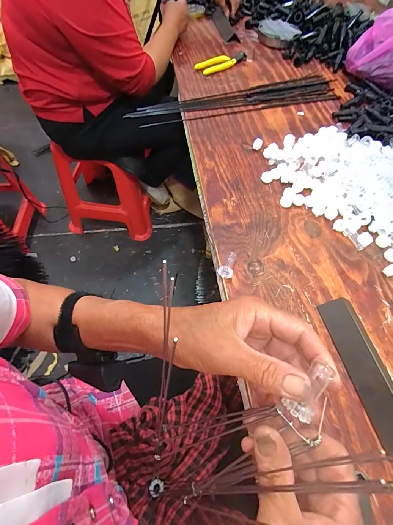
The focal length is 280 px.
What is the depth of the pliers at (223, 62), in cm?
79.0
